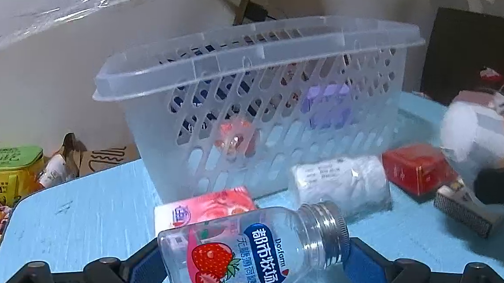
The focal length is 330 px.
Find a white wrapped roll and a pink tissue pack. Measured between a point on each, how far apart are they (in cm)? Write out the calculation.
White wrapped roll: at (340, 184), depth ≈ 22.1 cm
Pink tissue pack: at (208, 208), depth ≈ 22.7 cm
Offset across the image ≈ 9.3 cm
Depth offset = 22.7 - 22.1 = 0.6 cm
Total distance = sqrt(offset across the image^2 + depth offset^2) = sqrt(9.3^2 + 0.6^2) = 9.3 cm
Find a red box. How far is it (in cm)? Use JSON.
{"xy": [415, 167], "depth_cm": 23.5}
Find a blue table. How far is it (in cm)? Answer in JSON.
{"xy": [80, 222], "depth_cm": 27.8}
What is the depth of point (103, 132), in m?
0.962
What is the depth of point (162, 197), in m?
0.259
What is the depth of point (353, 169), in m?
0.226
